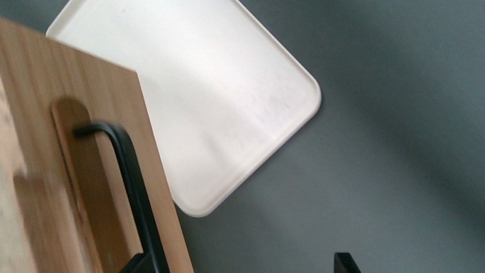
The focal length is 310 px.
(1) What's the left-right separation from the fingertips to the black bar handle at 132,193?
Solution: 7.2 centimetres left to line up with the black bar handle at 132,193.
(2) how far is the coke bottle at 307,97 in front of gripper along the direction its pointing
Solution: The camera can't see the coke bottle from here.
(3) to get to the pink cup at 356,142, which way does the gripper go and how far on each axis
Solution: I can't spot any pink cup.
